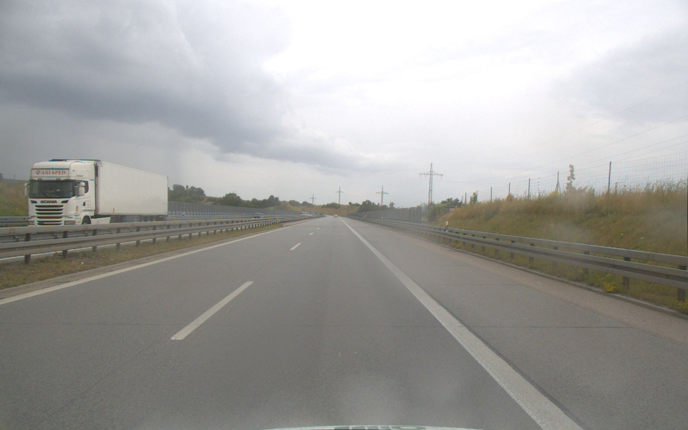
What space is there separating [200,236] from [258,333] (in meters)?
25.9

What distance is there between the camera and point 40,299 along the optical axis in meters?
10.1

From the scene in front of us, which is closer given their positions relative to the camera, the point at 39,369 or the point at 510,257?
the point at 39,369

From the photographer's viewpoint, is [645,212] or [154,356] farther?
[645,212]

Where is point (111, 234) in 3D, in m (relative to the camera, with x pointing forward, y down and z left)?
(20.33, 0.78, 8.37)

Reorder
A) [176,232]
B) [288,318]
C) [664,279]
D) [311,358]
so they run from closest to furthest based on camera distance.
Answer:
[311,358] → [288,318] → [664,279] → [176,232]

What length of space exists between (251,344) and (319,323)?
1.46 metres

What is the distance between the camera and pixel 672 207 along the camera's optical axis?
16.5 meters

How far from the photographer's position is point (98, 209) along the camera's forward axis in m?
31.8

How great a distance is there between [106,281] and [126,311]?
4520 millimetres

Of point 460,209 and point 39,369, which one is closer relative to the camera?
point 39,369

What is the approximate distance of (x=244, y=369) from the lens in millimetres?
5758

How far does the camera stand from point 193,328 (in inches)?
302

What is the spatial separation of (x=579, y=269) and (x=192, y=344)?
38.3 ft

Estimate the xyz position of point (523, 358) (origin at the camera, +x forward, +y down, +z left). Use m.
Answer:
(6.23, 1.51, -1.88)

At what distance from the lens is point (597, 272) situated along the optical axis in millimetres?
14184

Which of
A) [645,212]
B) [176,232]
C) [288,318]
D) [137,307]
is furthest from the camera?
[176,232]

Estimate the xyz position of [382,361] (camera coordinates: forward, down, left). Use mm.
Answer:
(6127, 1508, -343)

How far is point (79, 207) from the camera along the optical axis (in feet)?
100.0

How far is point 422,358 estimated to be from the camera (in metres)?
6.13

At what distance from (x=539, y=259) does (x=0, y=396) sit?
54.1ft

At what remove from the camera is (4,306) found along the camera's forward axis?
30.5 feet

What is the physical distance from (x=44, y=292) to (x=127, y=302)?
2208mm
